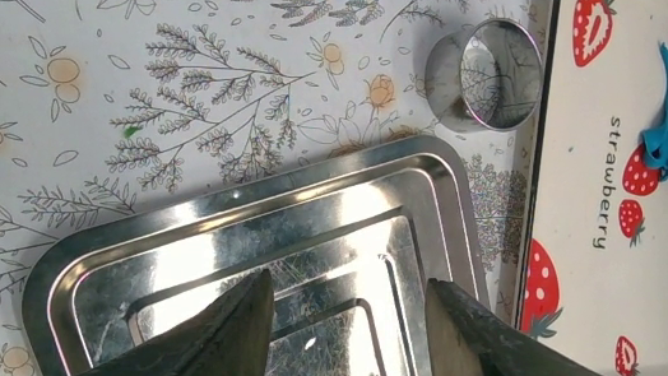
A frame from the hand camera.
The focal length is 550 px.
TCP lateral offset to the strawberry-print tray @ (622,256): right by 228 millimeters
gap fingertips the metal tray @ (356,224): 181 millimeters
